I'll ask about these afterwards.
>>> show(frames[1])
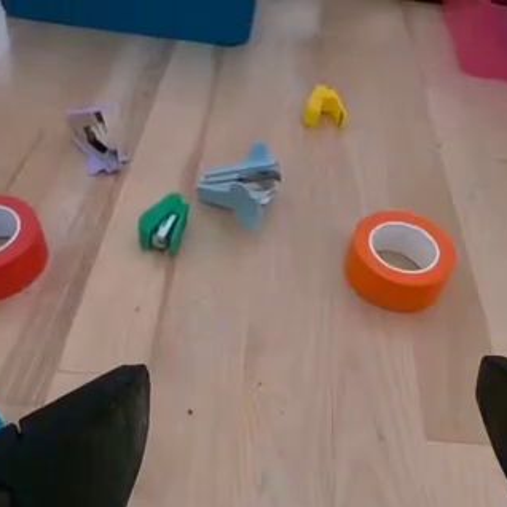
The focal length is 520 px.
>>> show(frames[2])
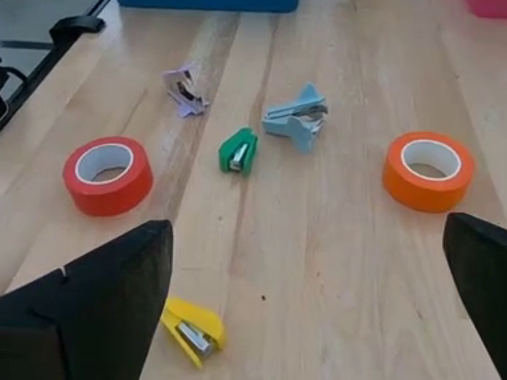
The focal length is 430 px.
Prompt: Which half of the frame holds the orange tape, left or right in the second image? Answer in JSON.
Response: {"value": "right"}

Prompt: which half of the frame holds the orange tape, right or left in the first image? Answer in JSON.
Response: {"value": "right"}

